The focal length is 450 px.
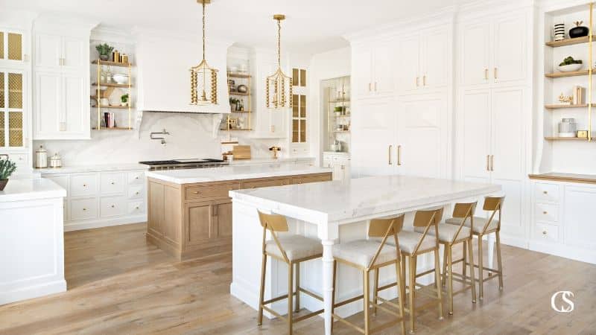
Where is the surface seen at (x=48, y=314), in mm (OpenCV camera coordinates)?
(-1827, 1075, 3285)

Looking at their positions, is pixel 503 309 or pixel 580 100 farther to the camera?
pixel 580 100

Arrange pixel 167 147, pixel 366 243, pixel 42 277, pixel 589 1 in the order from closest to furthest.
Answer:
pixel 366 243
pixel 42 277
pixel 589 1
pixel 167 147

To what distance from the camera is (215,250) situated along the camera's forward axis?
4.93 metres

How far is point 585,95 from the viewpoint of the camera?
16.4 feet

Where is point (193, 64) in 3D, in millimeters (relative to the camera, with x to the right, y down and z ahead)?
(-1643, -1619, 7055)

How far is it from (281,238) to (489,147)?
136 inches

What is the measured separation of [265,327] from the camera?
3070mm

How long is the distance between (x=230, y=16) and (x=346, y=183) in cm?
315

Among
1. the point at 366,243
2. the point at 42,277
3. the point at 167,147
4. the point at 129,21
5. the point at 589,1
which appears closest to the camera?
the point at 366,243

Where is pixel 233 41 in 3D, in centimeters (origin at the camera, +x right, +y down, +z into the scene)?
(-106, -208, 741)

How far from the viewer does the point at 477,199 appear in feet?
12.2

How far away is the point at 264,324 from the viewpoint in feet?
10.2

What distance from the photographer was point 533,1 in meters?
4.95

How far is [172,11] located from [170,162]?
2239 millimetres

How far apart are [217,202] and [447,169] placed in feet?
9.79

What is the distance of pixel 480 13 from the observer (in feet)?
17.8

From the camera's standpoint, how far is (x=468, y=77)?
5.63m

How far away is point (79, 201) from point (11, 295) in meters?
2.70

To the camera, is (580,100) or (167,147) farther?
(167,147)

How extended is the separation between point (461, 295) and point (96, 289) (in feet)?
10.0

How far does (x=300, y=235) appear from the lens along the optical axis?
318 cm
